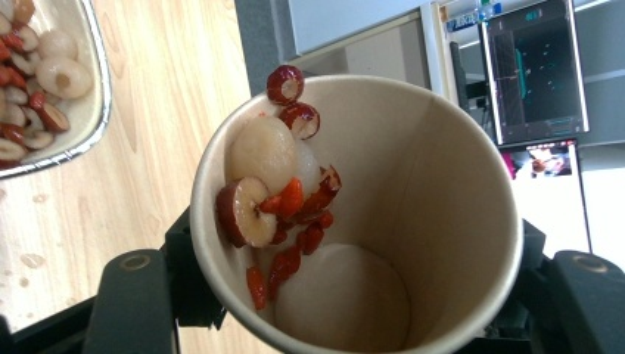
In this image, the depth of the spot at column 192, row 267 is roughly 3 inches.
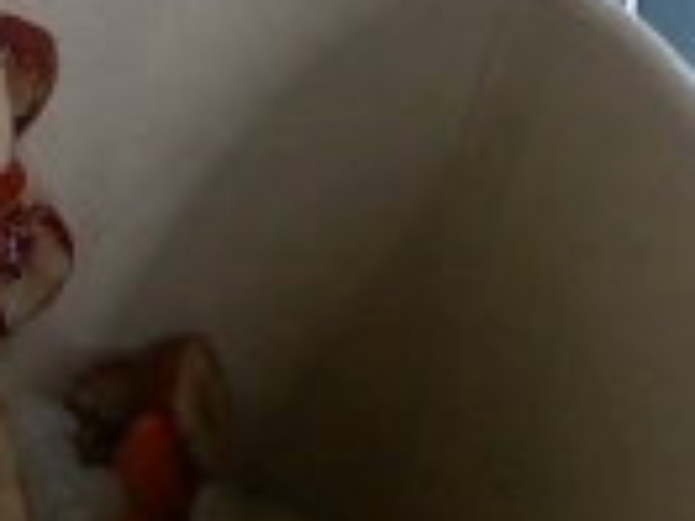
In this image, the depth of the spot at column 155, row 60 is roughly 4 inches.
